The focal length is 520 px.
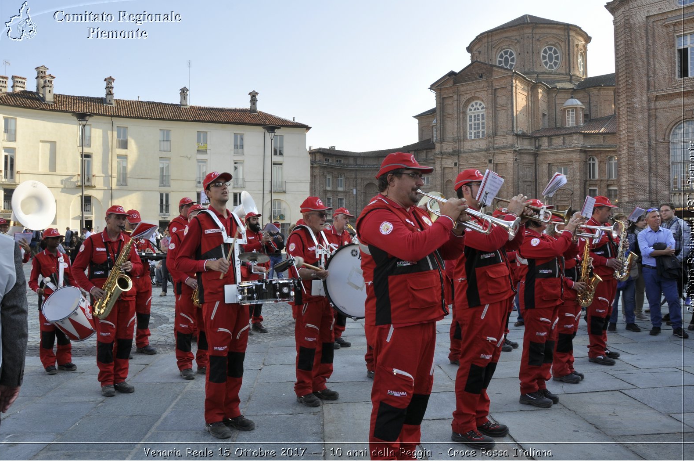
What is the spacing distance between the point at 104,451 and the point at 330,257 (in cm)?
277

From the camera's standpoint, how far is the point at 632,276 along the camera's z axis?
10.2m

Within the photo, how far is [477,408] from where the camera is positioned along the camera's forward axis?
4725 millimetres

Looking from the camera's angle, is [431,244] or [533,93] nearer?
[431,244]

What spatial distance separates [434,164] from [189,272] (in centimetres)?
5573

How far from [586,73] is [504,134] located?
1910 centimetres

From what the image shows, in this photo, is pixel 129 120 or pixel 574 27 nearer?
pixel 129 120

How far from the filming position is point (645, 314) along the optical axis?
1201cm

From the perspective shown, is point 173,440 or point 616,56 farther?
point 616,56

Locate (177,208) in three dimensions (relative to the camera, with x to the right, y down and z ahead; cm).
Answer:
(-1622, -208, 4936)

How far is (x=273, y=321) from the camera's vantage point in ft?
38.8

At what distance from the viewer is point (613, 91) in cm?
5942

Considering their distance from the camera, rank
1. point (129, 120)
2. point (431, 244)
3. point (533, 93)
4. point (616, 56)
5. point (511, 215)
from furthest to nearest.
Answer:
point (533, 93) > point (129, 120) > point (616, 56) > point (511, 215) > point (431, 244)

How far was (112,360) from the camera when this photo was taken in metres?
6.30

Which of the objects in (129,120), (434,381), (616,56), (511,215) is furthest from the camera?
(129,120)

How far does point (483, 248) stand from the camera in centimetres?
457

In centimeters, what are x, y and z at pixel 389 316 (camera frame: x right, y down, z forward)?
(29, 60, 359)

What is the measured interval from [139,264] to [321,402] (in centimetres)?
316

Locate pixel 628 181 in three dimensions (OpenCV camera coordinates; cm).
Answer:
(2007, -346, 3678)

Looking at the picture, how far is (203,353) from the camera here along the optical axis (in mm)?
7278

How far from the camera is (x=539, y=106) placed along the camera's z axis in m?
58.3

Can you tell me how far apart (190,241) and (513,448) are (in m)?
3.53

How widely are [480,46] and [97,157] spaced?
1803 inches
